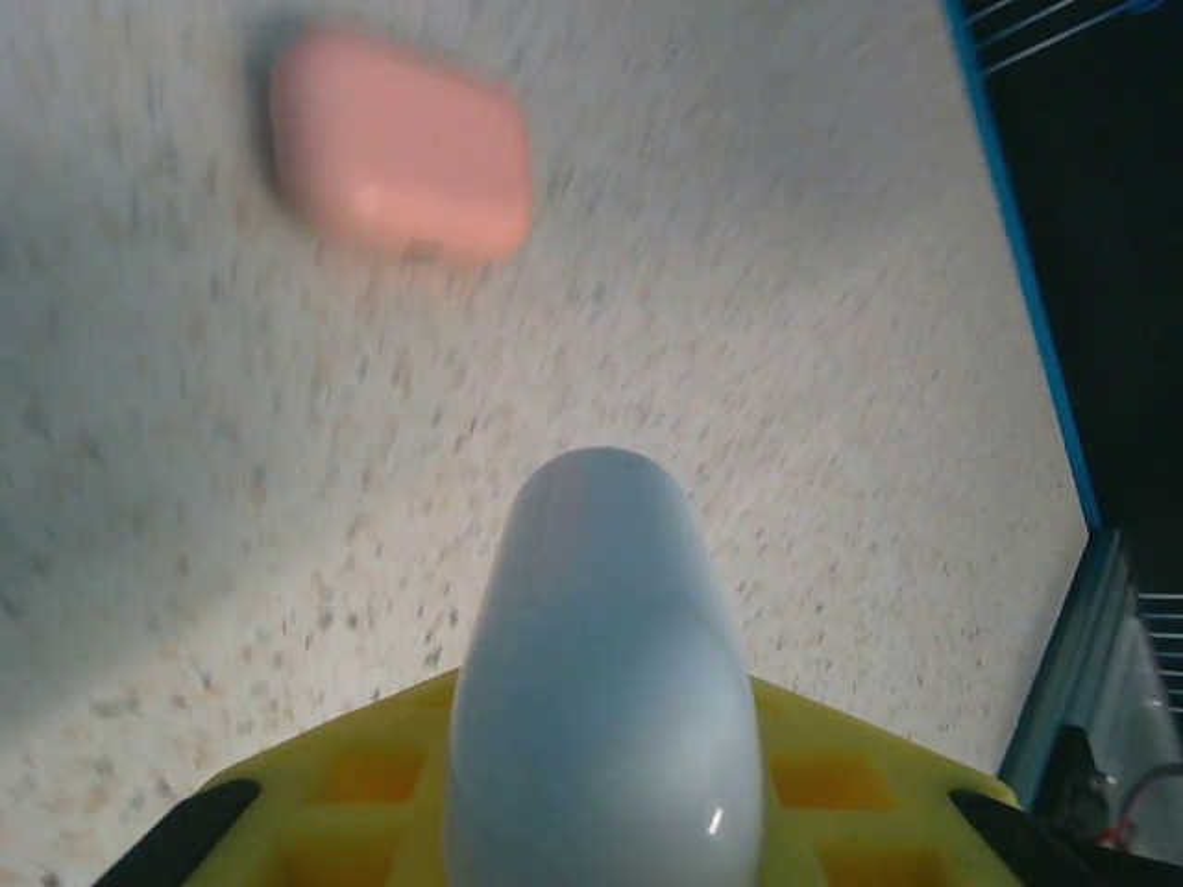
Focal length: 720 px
<question>How wide does the salmon-pink charging case located at (x=400, y=146) measure, in metres? Number only.</question>
<answer>0.057</answer>
<question>At what distance from the camera does the salmon-pink charging case located at (x=400, y=146) appear, in metres? Number only.</question>
<answer>0.147</answer>
